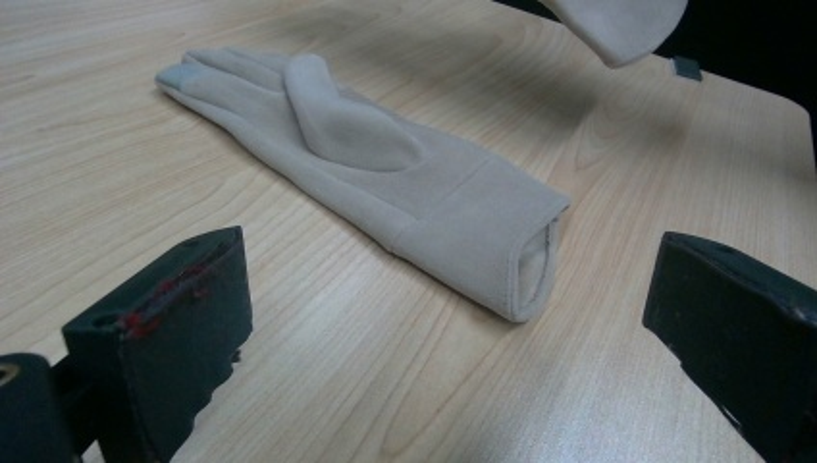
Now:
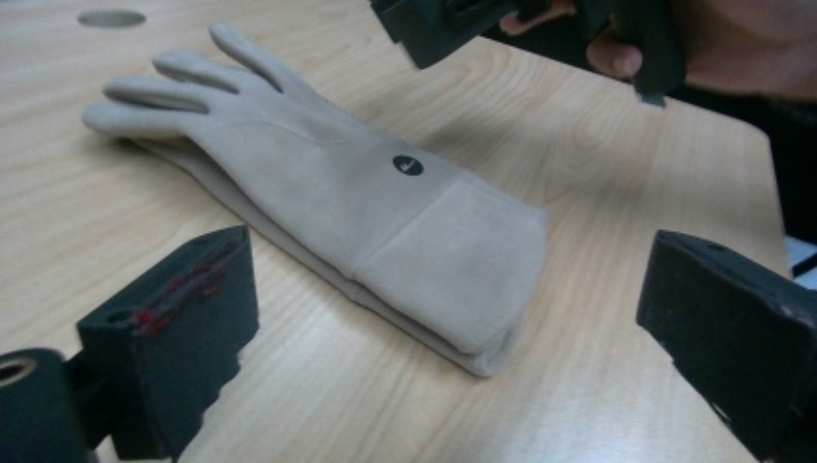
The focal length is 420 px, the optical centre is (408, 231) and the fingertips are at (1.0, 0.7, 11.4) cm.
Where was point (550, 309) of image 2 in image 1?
[580, 269]
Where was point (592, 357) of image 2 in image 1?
[620, 314]
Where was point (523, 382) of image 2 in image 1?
[553, 334]
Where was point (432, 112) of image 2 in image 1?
[465, 80]
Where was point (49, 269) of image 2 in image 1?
[108, 215]
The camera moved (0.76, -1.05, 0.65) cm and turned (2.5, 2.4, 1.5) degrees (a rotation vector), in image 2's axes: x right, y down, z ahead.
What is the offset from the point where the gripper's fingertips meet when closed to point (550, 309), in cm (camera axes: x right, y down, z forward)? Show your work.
Same point in image 1: (580, 269)
Lens distortion: small
With the camera's turn undone = (580, 269) rotated by (-2.5, -2.4, -1.5) degrees = (562, 283)
Shift in y = 283 - 309 = -26 px
Pixels from centre = 283 - 231 = 52 px
Depth = (focal length * move down - pixels from centre * move ahead) / shift = (420 * (-1.05) - 52 * 0.65) / (-26) = (-441 - 33.8) / (-26) = -474.8 / (-26) = 18.3 cm
Right of the camera = (x - centre x) * depth / focal length = (550 - 408) * 18.3 / 420 = 6.2 cm
Down from the camera = (y - centre y) * depth / focal length = (309 - 231) * 18.3 / 420 = 3.4 cm
From the fingertips = (right, down, depth) - fingertips = (6.2, 3.4, 18.3) - (1.0, 0.7, 11.4) = (5.2, 2.7, 6.9) cm
Would the fingertips close on that exact spot? no
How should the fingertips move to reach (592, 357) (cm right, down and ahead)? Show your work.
Same point in image 1: (620, 314)
Lens distortion: small
With the camera's turn undone = (620, 314) rotated by (-2.5, -2.4, -1.5) degrees = (602, 326)
Shift in y = 326 - 357 = -31 px
Pixels from centre = 326 - 231 = 95 px
Depth = (focal length * move down - pixels from centre * move ahead) / shift = (420 * (-1.05) - 95 * 0.65) / (-31) = (-441 - 61.75) / (-31) = -502.75 / (-31) = 16.2 cm
Right of the camera = (x - centre x) * depth / focal length = (592 - 408) * 16.2 / 420 = 7.1 cm
Down from the camera = (y - centre y) * depth / focal length = (357 - 231) * 16.2 / 420 = 4.9 cm
From the fingertips = (right, down, depth) - fingertips = (7.1, 4.9, 16.2) - (1.0, 0.7, 11.4) = (6.1, 4.2, 4.8) cm
Would the fingertips close on that exact spot? no
